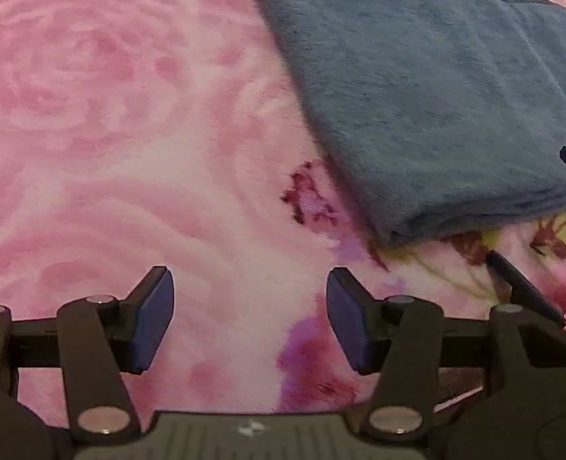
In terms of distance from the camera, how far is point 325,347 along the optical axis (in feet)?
0.625

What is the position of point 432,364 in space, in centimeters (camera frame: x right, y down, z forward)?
(2.6, 2.4, 8.1)

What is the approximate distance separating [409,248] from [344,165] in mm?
49

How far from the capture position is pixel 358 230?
0.728ft

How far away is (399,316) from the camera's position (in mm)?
105

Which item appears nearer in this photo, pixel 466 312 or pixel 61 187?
pixel 61 187

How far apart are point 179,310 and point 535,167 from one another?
233 millimetres

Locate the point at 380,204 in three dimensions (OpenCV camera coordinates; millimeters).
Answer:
(44, -11, 219)

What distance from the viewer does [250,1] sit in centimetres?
28.0

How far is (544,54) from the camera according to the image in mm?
363

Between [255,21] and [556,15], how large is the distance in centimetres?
32.4

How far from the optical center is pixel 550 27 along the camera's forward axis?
0.387m

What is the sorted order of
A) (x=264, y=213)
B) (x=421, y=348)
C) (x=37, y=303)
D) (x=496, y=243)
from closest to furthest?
(x=421, y=348) → (x=37, y=303) → (x=264, y=213) → (x=496, y=243)

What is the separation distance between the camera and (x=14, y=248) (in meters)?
0.160

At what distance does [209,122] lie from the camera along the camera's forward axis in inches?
8.69

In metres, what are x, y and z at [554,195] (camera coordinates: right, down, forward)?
(0.170, -0.017, 0.279)

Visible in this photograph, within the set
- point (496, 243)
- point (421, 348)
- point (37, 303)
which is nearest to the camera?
point (421, 348)

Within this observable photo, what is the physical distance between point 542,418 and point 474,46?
0.327m

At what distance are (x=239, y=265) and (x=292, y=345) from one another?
0.121 feet

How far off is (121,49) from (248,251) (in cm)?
12.0

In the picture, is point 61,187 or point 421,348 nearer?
point 421,348

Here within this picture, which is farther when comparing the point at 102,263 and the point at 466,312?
the point at 466,312

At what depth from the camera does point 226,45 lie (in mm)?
250
